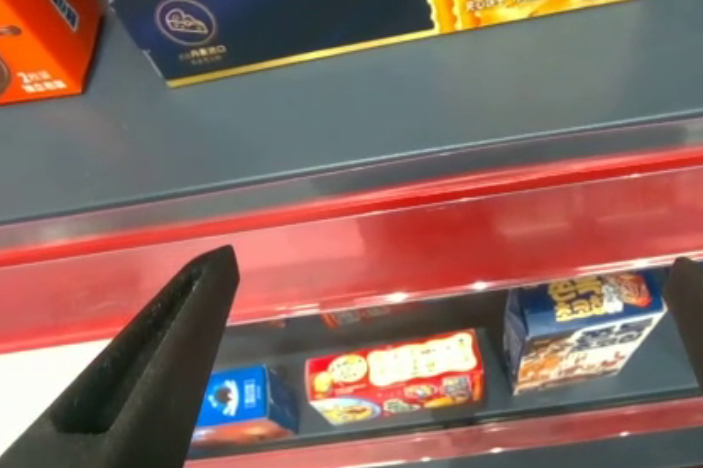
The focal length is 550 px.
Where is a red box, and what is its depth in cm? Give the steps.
Pixel: (419, 374)
Endpoints: (308, 394), (482, 363)
Apparent span = √((482 − 308)² + (394 − 363)²) = 177 px
True span ≈ 14.5 cm
Depth = focal length × true span ÷ apparent span = 550 × 14.5 ÷ 177 = 45.1 cm
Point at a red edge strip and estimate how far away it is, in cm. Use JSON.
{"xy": [582, 426], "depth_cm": 52.1}
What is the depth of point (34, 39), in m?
0.161
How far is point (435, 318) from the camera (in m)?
0.535
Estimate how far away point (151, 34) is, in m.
0.159
